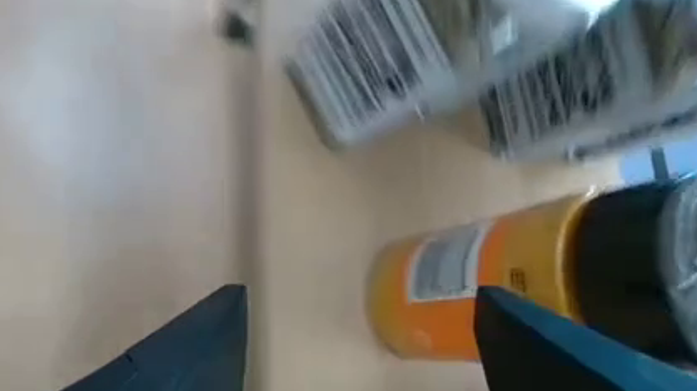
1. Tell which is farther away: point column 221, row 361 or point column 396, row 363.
point column 396, row 363
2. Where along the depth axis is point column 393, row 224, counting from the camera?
about 213 mm
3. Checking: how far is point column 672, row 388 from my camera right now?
about 66 mm
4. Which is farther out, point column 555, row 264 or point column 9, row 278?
point column 9, row 278
